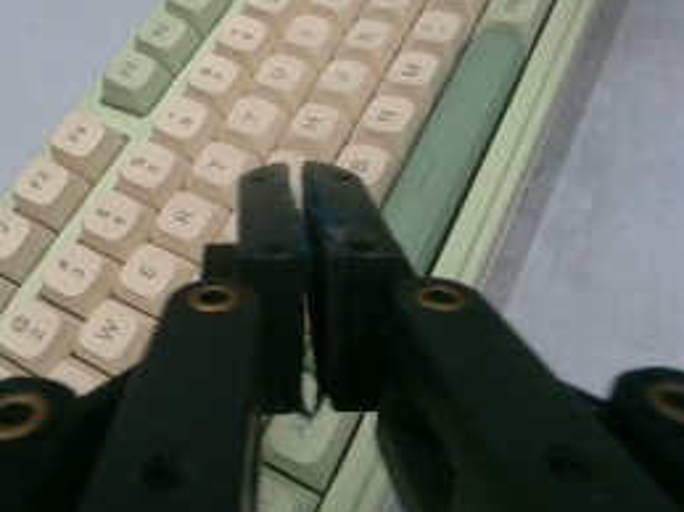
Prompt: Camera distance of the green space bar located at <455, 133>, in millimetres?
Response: Around 164 millimetres.

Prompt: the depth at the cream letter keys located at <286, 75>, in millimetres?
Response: Around 178 millimetres.

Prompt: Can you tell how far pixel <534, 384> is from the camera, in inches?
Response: Around 2.6 inches.

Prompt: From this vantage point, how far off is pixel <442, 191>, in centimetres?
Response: Around 15.5 centimetres.

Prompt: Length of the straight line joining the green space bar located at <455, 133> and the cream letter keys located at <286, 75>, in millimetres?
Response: Around 55 millimetres.

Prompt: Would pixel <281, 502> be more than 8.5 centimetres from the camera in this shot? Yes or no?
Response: Yes.

